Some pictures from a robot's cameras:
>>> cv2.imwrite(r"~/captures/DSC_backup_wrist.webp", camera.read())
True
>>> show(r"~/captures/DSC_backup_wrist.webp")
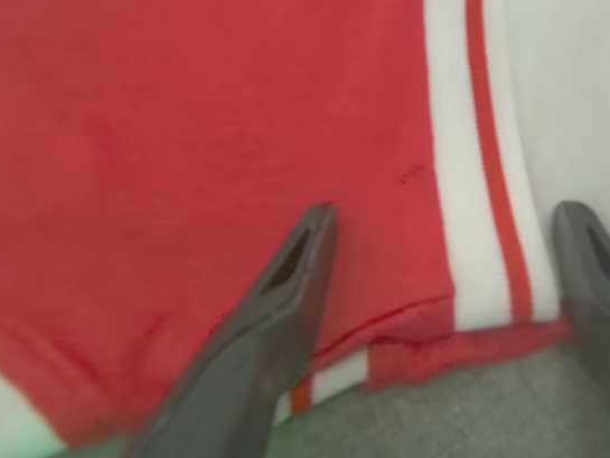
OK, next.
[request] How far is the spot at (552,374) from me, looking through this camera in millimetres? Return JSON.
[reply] {"estimate_mm": 86}
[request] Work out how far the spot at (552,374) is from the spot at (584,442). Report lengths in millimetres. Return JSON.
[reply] {"estimate_mm": 12}
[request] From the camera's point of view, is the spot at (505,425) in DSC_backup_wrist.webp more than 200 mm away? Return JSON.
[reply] {"estimate": false}
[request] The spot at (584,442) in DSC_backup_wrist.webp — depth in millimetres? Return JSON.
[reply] {"estimate_mm": 79}
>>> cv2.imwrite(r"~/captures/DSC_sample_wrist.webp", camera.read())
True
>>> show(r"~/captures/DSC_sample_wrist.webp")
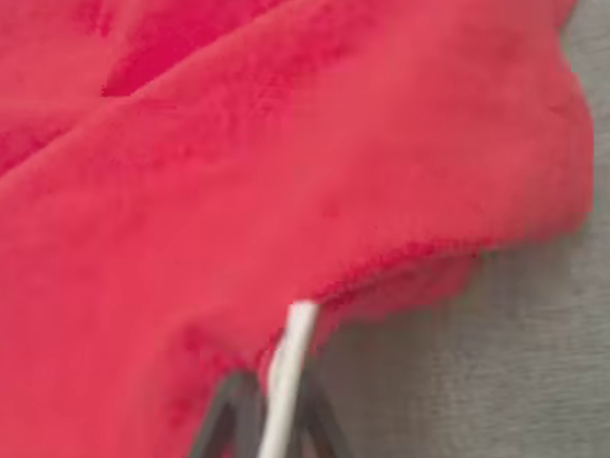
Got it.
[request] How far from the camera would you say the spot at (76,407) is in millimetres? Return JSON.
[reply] {"estimate_mm": 160}
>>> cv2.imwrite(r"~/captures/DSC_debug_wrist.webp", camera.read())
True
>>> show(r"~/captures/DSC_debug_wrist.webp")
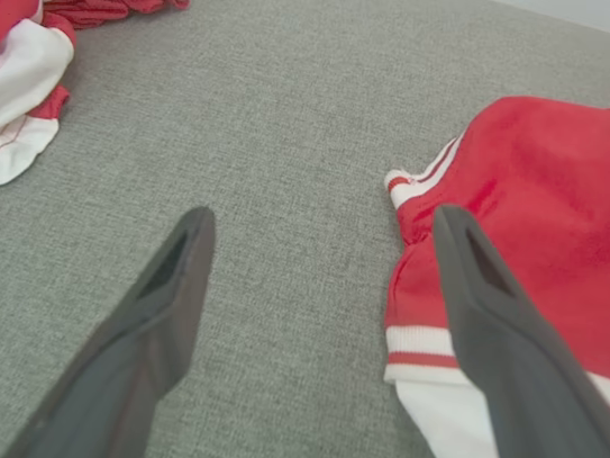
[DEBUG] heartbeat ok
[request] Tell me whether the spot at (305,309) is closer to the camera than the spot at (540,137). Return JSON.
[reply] {"estimate": true}
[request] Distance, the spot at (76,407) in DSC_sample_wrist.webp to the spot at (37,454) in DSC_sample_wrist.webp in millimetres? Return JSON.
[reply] {"estimate_mm": 15}
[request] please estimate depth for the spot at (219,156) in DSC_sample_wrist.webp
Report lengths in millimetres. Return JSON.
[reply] {"estimate_mm": 168}
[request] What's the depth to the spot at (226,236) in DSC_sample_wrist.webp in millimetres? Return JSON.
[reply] {"estimate_mm": 157}
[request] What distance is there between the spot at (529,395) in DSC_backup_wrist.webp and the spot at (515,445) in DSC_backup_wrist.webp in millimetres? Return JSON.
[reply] {"estimate_mm": 9}
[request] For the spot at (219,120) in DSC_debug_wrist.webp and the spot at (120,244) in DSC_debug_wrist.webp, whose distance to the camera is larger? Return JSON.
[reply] {"estimate": "spot at (219,120) in DSC_debug_wrist.webp"}
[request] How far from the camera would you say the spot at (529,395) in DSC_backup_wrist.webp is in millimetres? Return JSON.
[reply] {"estimate_mm": 85}
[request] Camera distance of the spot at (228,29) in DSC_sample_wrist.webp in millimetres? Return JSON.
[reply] {"estimate_mm": 185}
